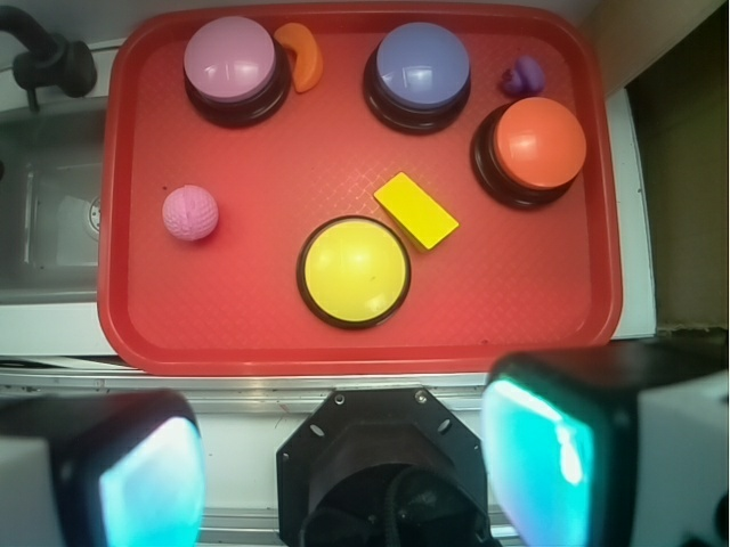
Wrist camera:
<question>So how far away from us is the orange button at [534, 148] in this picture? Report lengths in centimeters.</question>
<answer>29</answer>
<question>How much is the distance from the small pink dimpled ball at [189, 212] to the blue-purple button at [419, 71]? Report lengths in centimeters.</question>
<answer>21</answer>
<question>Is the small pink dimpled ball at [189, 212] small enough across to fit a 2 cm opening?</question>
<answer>No.</answer>
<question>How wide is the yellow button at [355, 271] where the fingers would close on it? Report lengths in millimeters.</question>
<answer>86</answer>
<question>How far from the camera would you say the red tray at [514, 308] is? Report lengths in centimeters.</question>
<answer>31</answer>
